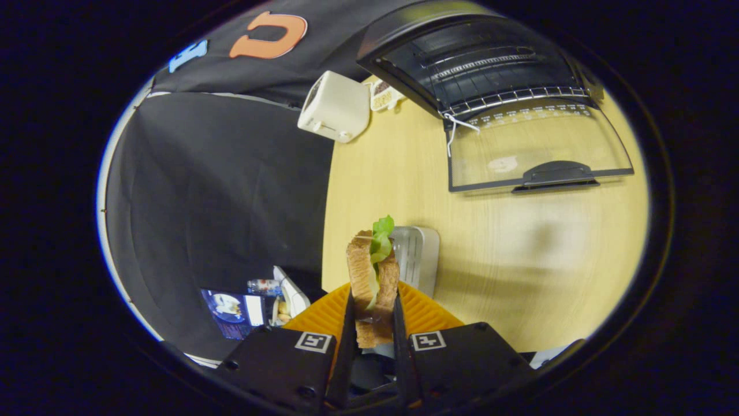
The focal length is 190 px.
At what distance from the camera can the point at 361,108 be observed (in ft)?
1.277

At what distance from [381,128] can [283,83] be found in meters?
0.555

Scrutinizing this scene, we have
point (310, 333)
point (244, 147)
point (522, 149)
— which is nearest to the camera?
point (310, 333)

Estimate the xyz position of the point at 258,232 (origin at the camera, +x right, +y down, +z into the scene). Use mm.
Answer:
(-668, 145, 909)

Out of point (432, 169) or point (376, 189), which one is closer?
point (432, 169)

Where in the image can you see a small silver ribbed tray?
[416, 257]

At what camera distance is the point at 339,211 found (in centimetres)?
49.6

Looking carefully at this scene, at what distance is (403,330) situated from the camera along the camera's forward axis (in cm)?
7.6

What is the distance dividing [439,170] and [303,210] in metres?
0.882

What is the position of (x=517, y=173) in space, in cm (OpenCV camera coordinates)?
(18.4, -5.5, 18.4)

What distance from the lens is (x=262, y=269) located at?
0.939 m

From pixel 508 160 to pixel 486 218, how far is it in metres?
0.098

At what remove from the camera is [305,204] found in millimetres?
994

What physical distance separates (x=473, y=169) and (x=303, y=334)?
28.1cm

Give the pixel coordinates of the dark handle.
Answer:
(555, 175)

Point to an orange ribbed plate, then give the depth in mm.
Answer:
(426,312), 92 mm

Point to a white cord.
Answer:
(470,126)

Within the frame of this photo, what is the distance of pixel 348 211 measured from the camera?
46.3 centimetres

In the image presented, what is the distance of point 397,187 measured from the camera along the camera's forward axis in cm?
34.8

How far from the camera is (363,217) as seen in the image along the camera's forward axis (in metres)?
0.414

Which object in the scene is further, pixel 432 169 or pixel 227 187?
pixel 227 187

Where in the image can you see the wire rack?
[508, 98]

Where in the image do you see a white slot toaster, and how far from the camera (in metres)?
[334, 107], 0.338 metres
